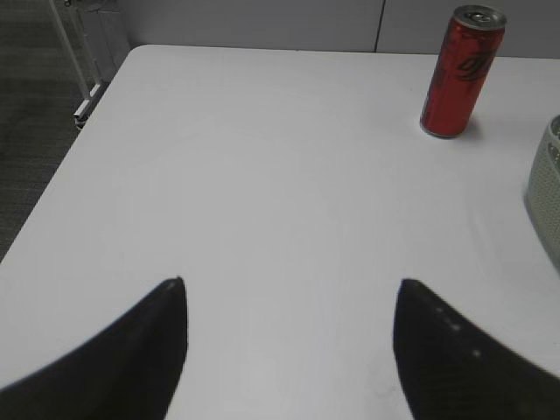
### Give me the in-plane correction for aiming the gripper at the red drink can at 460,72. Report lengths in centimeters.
18.9 right, 3.6 up

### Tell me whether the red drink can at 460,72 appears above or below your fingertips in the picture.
above

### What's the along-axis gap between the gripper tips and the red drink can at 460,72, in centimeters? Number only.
38.9

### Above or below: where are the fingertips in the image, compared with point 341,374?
above

